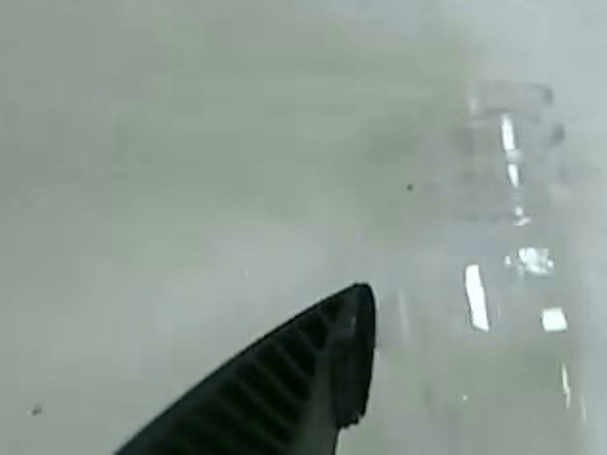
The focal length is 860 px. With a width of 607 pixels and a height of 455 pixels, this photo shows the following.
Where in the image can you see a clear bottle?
(523, 396)

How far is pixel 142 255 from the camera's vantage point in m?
0.15

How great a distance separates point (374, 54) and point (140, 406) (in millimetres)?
76

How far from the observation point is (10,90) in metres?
0.15

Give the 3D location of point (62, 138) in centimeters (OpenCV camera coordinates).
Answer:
(-4.0, -1.5, 15.3)

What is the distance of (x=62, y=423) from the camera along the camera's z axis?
6.51 inches

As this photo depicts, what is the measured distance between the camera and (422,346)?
151 millimetres

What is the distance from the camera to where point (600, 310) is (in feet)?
0.47

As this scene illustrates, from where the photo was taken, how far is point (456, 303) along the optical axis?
0.15m

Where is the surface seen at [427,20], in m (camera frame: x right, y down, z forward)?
(0.020, -0.033, 0.136)

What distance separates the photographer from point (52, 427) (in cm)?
16.6

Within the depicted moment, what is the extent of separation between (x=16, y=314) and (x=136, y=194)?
1.24 inches

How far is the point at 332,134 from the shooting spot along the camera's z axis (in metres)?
0.14

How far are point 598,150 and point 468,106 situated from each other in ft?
0.07
